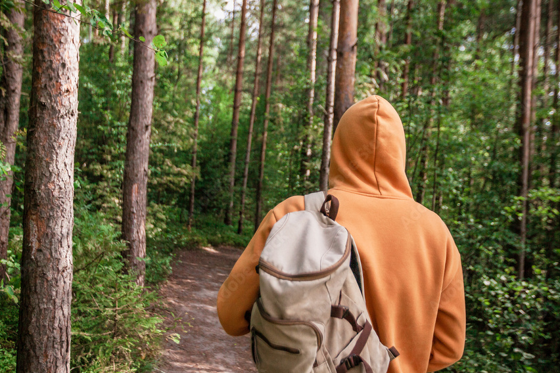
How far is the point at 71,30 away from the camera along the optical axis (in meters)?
2.74

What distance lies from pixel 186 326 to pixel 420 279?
6170 millimetres

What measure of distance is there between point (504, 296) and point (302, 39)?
14.0m

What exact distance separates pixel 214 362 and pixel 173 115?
8.01 meters

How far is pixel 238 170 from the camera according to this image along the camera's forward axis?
19.4m

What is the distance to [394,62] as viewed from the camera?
7982mm

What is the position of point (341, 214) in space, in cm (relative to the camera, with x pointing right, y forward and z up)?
(25, 152, -11)

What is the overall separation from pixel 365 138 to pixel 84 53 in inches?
436

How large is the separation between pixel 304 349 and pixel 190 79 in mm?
17098

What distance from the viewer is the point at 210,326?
283 inches

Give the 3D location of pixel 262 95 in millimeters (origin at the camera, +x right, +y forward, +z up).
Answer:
(-859, 18602, 4492)

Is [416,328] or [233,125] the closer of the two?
[416,328]

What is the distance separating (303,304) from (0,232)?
20.7 ft

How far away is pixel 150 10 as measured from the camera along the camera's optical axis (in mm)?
6526

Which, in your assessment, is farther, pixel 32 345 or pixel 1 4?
pixel 1 4

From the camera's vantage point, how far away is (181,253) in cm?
1218

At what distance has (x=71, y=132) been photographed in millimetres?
2791

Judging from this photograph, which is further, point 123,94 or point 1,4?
point 123,94

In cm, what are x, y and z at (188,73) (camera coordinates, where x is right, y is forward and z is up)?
(-441, 1814, 545)

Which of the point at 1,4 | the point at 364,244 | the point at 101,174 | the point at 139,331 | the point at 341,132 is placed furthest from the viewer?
the point at 101,174

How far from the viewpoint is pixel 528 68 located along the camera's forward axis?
26.2 ft

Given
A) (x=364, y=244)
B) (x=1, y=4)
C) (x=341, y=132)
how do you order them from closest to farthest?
(x=364, y=244) → (x=341, y=132) → (x=1, y=4)

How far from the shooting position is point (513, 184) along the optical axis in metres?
8.06
